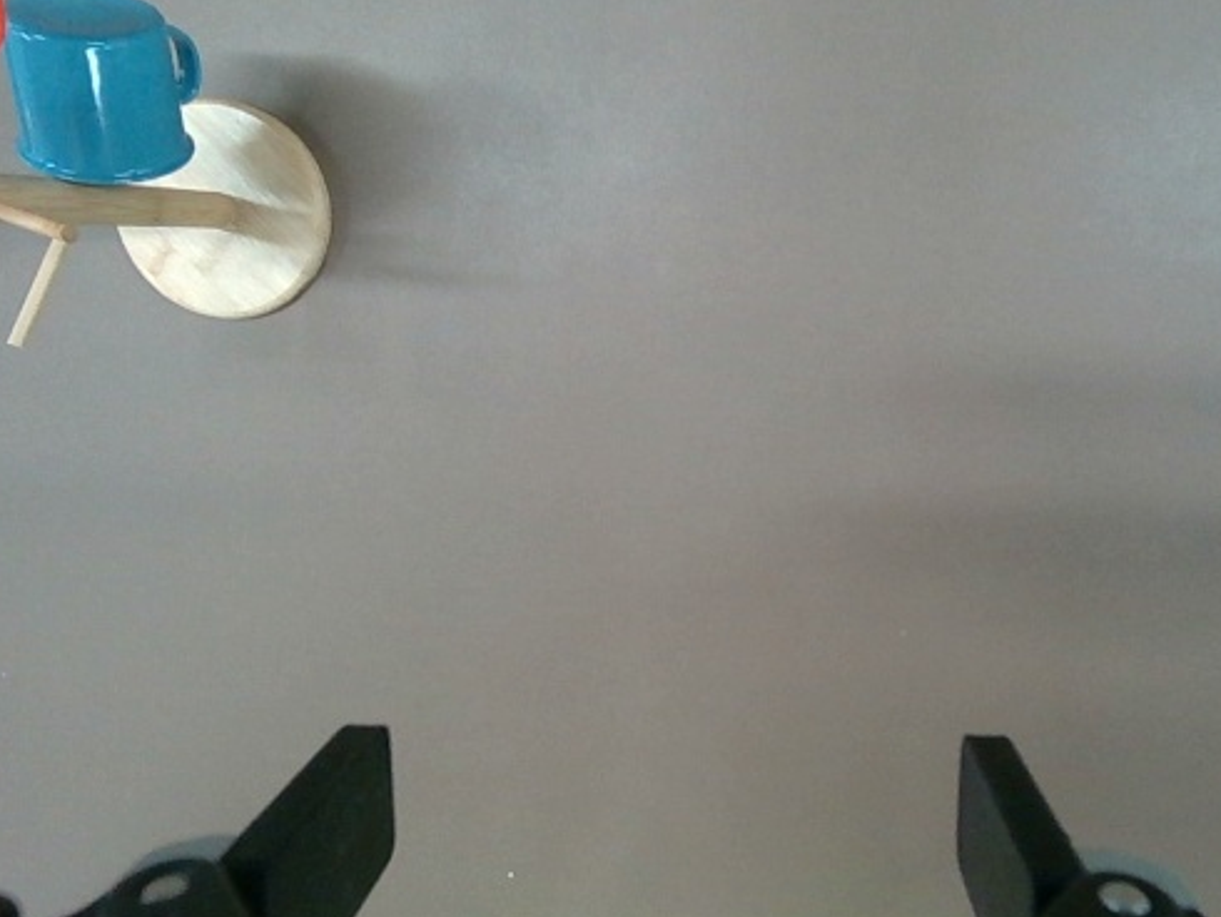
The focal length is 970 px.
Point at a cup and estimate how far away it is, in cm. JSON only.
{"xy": [100, 71], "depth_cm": 43.2}
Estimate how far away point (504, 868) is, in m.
0.675
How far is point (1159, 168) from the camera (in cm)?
57.3
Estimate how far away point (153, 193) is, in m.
0.513
